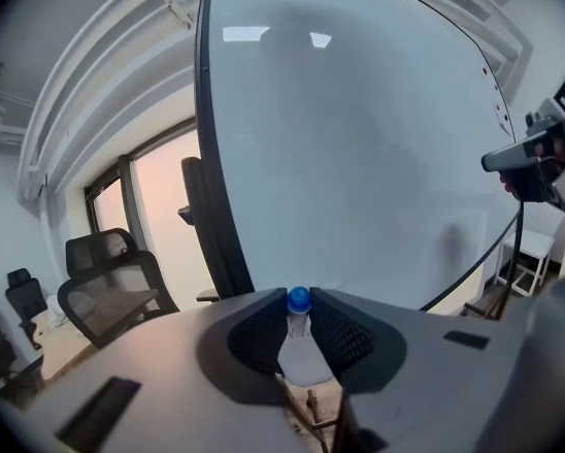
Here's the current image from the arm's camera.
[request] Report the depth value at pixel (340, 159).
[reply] 6.1 inches
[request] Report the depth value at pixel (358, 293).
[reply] 7.3 inches
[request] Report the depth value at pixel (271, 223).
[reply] 6.4 inches
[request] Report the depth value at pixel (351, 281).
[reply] 7.1 inches
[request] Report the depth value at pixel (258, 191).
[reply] 6.1 inches
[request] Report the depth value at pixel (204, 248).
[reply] 5.9 inches
